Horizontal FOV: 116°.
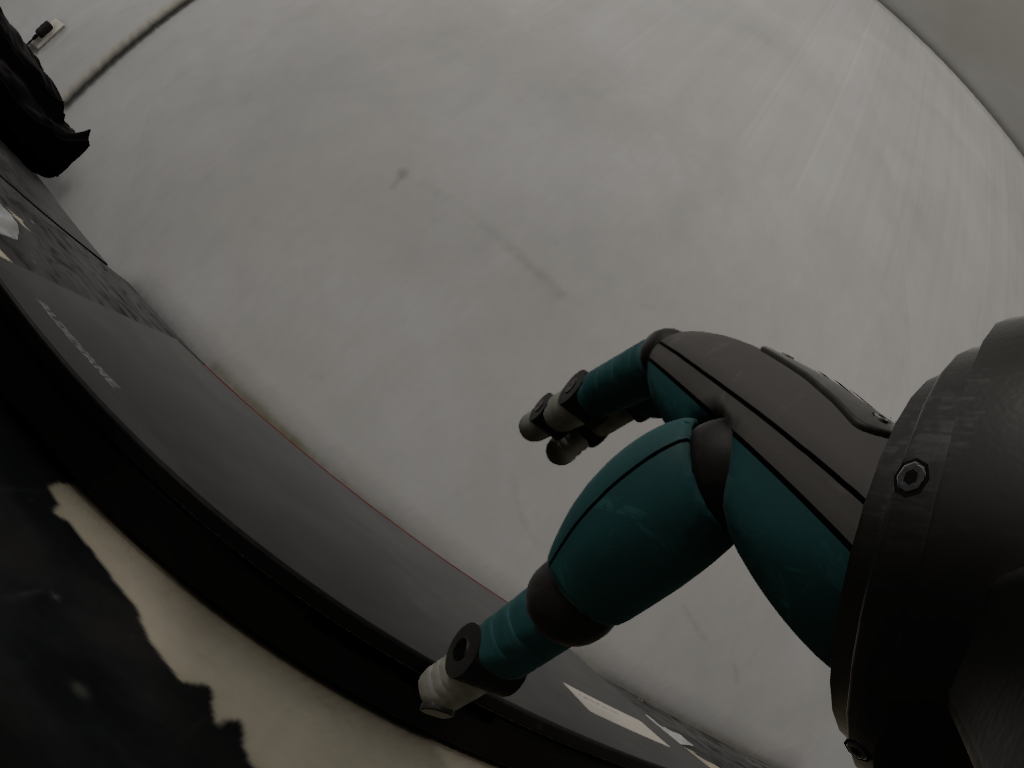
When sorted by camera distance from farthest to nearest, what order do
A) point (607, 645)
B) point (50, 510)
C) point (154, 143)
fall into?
point (154, 143) > point (607, 645) > point (50, 510)

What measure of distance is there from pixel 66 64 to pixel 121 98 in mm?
284

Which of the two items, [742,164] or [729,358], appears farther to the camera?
[742,164]

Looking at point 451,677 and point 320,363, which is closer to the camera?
point 451,677

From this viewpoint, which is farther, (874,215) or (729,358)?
(874,215)

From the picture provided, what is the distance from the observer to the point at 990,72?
3.005 feet

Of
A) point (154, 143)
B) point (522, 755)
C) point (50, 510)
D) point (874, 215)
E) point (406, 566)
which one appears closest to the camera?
point (50, 510)

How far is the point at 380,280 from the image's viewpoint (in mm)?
597

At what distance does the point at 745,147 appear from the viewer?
732 mm

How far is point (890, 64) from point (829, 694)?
1.51 m

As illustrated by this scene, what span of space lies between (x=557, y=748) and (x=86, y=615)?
0.498 feet

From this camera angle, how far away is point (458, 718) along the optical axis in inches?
5.36

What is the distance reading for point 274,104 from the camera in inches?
24.93

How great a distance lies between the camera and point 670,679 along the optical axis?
1.770 feet

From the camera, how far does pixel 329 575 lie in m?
0.14

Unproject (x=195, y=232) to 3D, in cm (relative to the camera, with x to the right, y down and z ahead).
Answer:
(-43.0, -20.6, 57.6)

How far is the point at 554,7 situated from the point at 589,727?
101.2cm

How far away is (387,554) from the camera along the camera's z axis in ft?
0.79

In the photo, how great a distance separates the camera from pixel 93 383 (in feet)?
0.36

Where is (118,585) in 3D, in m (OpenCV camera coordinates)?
(-0.093, 0.048, 0.088)

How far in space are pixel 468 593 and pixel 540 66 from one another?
30.13 inches

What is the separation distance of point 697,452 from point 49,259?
42.8 cm

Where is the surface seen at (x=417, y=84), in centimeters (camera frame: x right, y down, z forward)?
(-14.3, -45.4, 67.0)
